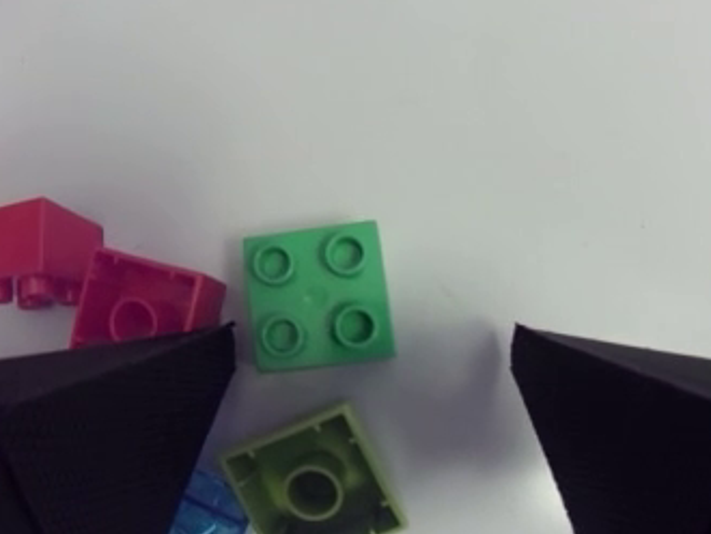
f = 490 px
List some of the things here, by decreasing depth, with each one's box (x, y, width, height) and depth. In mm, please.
- green toy brick: [243, 222, 151, 151], 106 mm
- red toy brick: [71, 248, 155, 99], 105 mm

